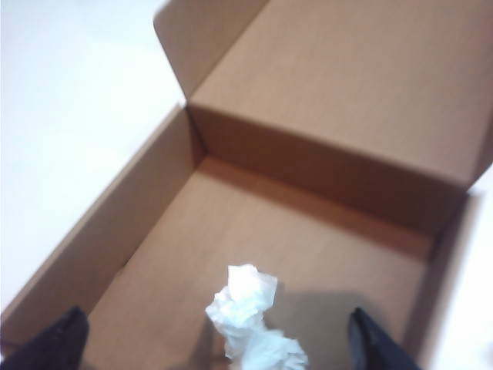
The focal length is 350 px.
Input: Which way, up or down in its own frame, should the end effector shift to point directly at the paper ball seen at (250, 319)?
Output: down
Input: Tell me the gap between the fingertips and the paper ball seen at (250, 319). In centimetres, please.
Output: 10.1
